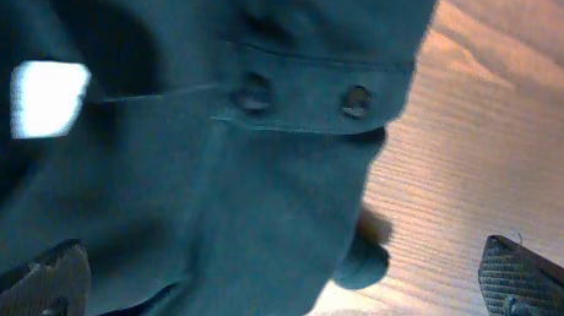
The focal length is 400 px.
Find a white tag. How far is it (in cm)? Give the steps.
Position in the image: (49, 99)
Opposite edges: (50, 61), (50, 137)
Size in pixels = 137 − 61 = 76 px
True size ≈ 3.9 cm
Distance = focal length × true size / size in pixels = 400 × 3.9 / 76 = 20.5 cm
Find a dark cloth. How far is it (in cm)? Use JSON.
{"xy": [163, 152], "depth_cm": 20.8}
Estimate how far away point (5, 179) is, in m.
0.205
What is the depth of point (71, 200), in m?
0.209
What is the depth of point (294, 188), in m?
0.208
